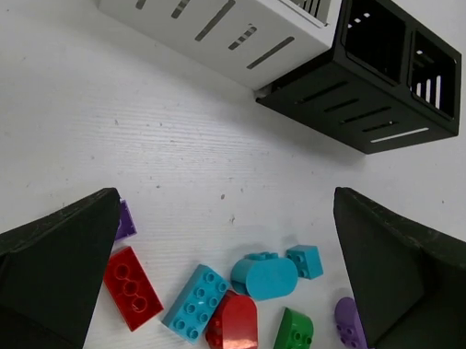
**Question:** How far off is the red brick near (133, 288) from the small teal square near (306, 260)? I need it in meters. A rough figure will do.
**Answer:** roughly 0.18 meters

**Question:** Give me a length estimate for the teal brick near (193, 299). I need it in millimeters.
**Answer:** roughly 62 millimeters

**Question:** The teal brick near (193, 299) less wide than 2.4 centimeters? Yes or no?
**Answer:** no

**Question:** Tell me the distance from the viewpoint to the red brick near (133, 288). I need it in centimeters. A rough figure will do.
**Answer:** roughly 31 centimeters

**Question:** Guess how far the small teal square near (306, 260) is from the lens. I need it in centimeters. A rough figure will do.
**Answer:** roughly 39 centimeters

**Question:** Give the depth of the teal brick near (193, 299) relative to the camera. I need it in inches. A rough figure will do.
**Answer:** roughly 13 inches

